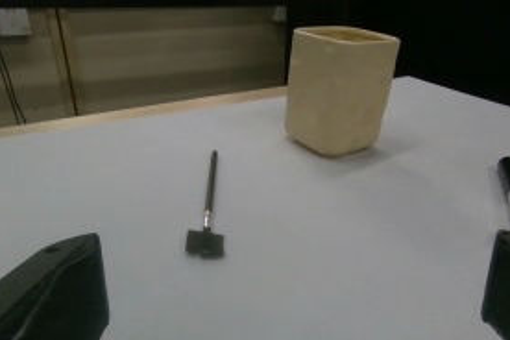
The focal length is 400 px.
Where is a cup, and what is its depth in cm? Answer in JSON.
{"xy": [342, 58], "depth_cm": 34.4}
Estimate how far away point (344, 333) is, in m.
0.216
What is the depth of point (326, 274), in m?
0.256
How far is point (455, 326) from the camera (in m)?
0.225
